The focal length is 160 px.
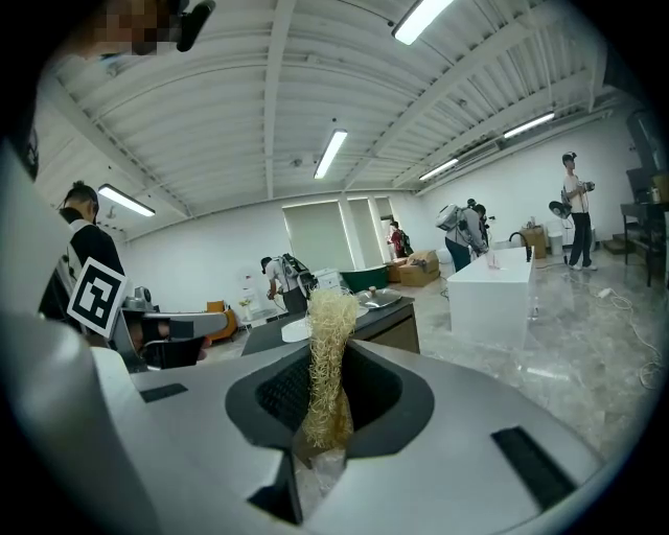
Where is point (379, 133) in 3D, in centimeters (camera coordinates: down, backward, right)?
(-220.8, -214.6, 76.1)

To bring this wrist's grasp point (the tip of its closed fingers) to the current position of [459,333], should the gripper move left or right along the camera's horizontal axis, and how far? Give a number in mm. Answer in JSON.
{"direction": "right", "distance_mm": 1250}

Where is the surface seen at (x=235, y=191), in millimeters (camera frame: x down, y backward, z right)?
(-1495, -2759, -2022)

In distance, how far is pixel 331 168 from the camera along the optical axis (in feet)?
10.003

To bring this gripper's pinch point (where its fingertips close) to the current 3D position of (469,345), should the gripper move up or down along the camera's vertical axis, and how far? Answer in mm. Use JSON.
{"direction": "down", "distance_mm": 673}

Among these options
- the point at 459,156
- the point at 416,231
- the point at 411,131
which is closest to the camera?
the point at 411,131

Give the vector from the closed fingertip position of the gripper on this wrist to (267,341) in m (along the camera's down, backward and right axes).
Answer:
(0.292, -0.533, -0.297)

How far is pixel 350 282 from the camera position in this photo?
3532 mm

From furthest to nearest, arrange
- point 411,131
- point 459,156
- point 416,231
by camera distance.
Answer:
point 416,231, point 459,156, point 411,131

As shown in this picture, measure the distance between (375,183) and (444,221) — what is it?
9.595ft

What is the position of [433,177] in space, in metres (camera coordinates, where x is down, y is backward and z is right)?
(-2.812, -4.205, 3.163)

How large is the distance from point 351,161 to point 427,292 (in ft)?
9.768

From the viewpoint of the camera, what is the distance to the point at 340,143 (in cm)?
184.2

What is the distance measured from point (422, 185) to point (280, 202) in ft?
15.411

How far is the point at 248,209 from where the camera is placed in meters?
3.220

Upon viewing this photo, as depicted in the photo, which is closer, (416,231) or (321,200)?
(321,200)

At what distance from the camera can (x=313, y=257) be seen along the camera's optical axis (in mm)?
3806

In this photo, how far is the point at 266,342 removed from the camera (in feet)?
2.067

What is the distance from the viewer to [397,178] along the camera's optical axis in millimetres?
4133

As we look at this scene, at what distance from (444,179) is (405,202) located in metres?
1.445

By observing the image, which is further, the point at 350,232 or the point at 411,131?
the point at 350,232

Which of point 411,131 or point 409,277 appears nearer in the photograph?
point 411,131

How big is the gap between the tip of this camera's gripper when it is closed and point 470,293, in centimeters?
157.6

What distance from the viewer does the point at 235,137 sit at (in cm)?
149.9

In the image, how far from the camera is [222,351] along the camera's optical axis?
2079mm

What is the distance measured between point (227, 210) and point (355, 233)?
3.205m

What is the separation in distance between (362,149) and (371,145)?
0.632 ft
